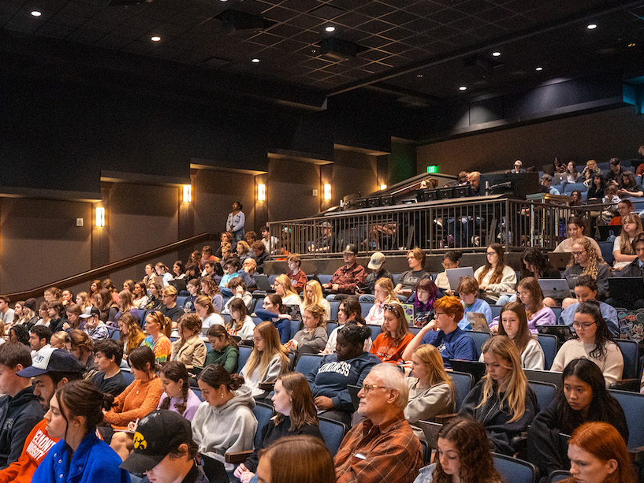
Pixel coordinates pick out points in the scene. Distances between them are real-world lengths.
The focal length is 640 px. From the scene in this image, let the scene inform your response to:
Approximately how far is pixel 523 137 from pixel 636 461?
45.6 feet

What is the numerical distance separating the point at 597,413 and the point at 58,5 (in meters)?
9.25

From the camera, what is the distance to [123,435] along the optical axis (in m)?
3.03

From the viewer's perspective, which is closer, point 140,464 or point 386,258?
point 140,464

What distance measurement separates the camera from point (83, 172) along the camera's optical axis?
1185 cm

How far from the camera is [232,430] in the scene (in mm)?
3268

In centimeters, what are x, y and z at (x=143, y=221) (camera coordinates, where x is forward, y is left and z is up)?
(1336, 381, 42)

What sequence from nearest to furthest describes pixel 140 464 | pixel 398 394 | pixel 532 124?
pixel 140 464 < pixel 398 394 < pixel 532 124

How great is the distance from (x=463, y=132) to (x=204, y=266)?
26.3ft

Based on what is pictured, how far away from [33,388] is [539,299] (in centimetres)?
361

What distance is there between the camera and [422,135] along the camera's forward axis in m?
17.0

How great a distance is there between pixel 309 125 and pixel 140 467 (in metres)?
13.4

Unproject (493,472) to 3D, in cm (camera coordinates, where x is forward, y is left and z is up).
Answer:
(224, -60, -81)

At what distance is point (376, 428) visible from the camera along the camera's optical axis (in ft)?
8.84

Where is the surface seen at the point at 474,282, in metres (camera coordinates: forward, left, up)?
(5.38, -1.25, -0.35)

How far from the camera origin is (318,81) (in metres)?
13.5

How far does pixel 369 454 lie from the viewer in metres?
2.56

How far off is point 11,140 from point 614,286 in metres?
9.97

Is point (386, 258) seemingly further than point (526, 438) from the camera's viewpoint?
Yes

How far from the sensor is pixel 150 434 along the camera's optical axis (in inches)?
77.7

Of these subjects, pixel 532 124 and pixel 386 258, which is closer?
pixel 386 258

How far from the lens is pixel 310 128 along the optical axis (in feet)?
48.8

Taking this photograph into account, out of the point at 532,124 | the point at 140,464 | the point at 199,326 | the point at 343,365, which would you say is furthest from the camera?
the point at 532,124
